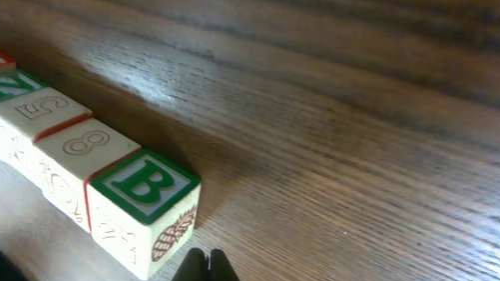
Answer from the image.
The lateral move that lines the hand up with the picture block near (144,192) is 2 centimeters left.
In camera coordinates, the picture block near (144,192) has a depth of 11 centimeters.
In the end effector frame, the vertical misalignment between the approach axis and the picture block near (144,192) is 1 centimeter up.
